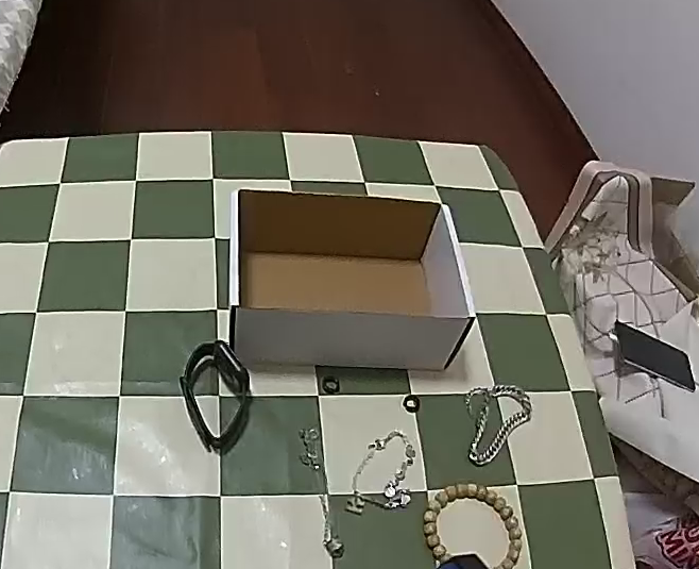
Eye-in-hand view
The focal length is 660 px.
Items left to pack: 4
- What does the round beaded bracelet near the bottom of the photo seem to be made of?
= It seems to be made of light brown wooden beads.
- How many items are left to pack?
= 4 items
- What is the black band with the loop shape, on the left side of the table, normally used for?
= It is normally worn on the wrist, like a watch or fitness tracker.
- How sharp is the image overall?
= The image is somewhat soft and grainy, so small details are not crisp.
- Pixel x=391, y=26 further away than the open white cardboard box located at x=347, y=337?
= yes
